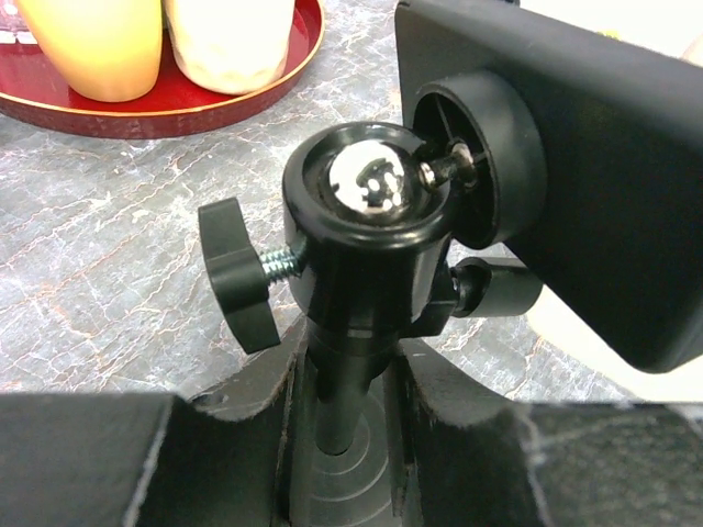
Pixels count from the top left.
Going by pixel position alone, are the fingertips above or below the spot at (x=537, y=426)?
above

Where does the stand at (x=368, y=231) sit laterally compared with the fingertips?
3 mm to the right

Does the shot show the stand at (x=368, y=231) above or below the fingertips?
above

